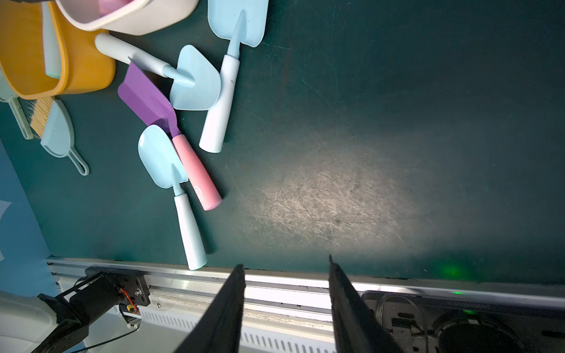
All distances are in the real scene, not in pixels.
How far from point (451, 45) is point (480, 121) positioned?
0.062 meters

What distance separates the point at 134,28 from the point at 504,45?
36.1 centimetres

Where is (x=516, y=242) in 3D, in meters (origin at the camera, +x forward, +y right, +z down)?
(0.172, 0.204, 0.061)

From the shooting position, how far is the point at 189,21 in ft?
0.777

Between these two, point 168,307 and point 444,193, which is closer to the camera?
point 444,193

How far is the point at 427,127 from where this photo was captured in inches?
6.93

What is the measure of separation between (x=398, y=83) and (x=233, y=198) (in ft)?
0.730

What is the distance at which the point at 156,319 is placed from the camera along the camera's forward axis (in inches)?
16.06

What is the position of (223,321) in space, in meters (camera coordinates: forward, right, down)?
(0.064, -0.019, 0.046)

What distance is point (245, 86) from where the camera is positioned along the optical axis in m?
0.229

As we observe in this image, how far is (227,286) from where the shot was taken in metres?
0.079

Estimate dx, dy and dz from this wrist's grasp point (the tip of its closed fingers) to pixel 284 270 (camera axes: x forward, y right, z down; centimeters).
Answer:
(17.3, 0.2, 7.8)

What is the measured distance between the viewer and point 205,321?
0.063 meters

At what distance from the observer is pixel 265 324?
30.0cm

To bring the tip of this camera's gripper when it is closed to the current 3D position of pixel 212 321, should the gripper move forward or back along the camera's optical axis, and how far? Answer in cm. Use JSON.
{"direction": "back", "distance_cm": 3.3}

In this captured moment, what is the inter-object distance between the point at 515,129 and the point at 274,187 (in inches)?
8.60

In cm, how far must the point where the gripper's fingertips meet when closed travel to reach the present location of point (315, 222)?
14.5

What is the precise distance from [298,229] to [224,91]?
0.568 feet

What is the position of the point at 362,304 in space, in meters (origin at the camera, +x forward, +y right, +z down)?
(0.072, 0.029, 0.046)

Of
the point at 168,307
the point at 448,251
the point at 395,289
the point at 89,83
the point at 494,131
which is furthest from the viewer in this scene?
the point at 168,307

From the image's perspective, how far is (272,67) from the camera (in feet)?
0.699

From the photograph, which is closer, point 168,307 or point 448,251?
point 448,251

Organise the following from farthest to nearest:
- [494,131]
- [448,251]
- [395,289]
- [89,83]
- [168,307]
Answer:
1. [168,307]
2. [89,83]
3. [395,289]
4. [448,251]
5. [494,131]

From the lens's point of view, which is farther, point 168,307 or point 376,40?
point 168,307

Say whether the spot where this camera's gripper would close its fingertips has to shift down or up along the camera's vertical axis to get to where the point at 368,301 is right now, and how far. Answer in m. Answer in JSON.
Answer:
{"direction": "down", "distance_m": 0.091}

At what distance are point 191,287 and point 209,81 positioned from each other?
31.6cm

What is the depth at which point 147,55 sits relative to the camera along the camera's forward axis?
25.0 cm
